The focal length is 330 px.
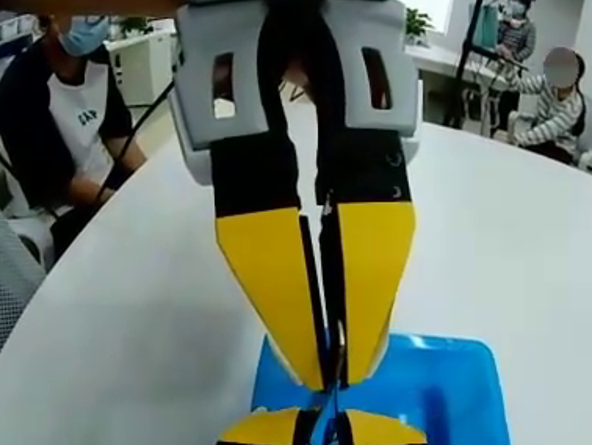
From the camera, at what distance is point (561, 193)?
0.44 metres

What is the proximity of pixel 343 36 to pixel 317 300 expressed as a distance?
8.5 centimetres

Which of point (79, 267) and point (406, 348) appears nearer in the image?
point (406, 348)

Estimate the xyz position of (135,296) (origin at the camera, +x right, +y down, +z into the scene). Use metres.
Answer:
(-0.126, 0.054, 0.232)

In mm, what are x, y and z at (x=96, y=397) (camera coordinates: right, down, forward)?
(-133, 106, 163)

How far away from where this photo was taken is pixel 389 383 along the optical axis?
173 millimetres

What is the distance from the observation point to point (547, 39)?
2748 millimetres

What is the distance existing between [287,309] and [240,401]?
0.434 ft

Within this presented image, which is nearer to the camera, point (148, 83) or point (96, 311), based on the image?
point (96, 311)

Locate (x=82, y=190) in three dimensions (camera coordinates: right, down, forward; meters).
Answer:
(-0.474, -0.085, 0.622)

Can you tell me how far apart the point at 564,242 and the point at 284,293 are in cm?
42.5

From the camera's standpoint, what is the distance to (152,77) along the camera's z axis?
2.84 meters

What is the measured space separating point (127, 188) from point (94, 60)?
1.672 ft

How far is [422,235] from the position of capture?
1.011 feet

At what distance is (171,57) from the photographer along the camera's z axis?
3.17 metres

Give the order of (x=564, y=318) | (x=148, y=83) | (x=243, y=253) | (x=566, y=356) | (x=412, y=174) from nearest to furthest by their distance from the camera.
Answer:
(x=243, y=253) < (x=566, y=356) < (x=564, y=318) < (x=412, y=174) < (x=148, y=83)

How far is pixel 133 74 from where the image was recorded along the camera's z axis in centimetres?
275.3

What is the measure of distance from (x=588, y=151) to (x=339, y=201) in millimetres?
2207

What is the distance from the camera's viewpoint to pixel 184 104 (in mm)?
91

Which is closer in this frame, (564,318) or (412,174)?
(564,318)

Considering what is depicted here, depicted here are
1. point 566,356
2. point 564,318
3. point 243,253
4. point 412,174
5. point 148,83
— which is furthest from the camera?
point 148,83

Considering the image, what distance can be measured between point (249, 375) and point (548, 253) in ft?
1.14

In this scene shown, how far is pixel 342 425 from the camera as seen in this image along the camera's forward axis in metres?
0.09
